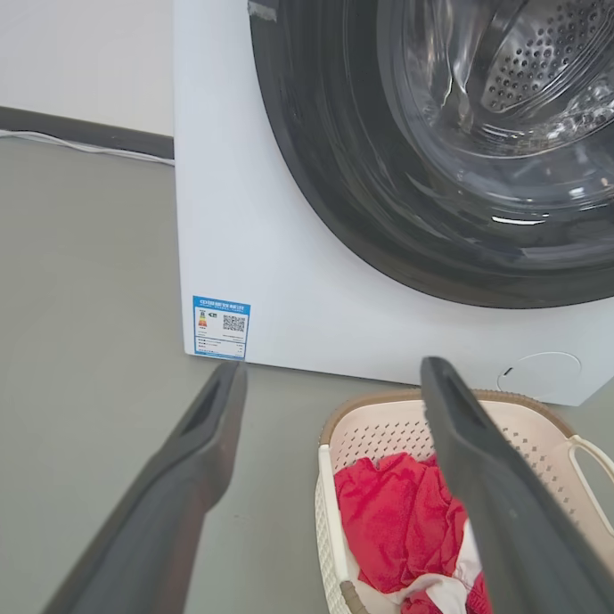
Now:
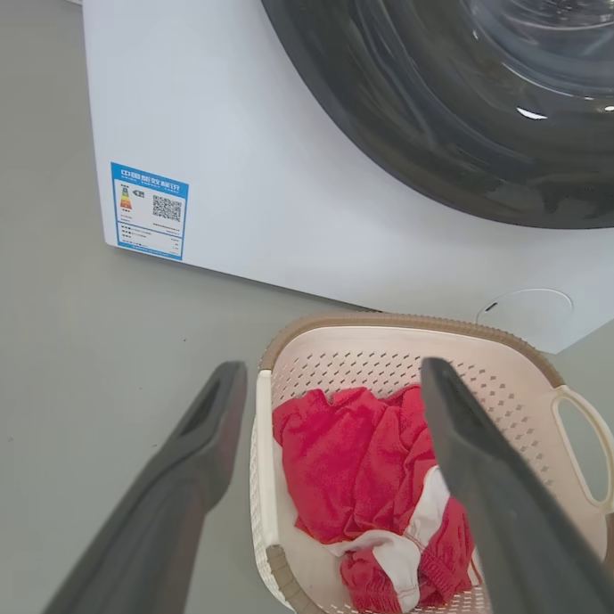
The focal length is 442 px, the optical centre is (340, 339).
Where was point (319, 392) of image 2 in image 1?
[367, 460]
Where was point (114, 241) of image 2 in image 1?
[192, 350]
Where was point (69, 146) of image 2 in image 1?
[150, 280]
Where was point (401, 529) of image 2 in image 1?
[449, 573]
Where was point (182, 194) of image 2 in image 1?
[245, 312]
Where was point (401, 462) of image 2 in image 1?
[443, 515]
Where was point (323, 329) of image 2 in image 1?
[366, 406]
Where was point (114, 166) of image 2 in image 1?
[195, 298]
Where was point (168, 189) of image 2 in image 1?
[235, 309]
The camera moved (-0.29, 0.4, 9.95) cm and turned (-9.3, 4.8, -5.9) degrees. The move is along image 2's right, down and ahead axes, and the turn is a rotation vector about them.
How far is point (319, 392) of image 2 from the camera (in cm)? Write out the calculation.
Match in image 1: (367, 460)
Lens distortion: small
With the camera's turn undone = (367, 460) rotated by (9.3, -4.8, 5.9) degrees = (321, 386)
Shift in y = 386 - 392 = -6 px, too small to triangulate
Depth by eye: about 46.1 cm
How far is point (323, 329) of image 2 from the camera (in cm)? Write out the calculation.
Match in image 1: (366, 406)
Lens distortion: small
With the camera's turn undone = (366, 406) rotated by (9.3, -4.8, 5.9) degrees = (326, 334)
Shift in y = 334 - 329 = 5 px, too small to triangulate
Depth by eye: about 39.9 cm
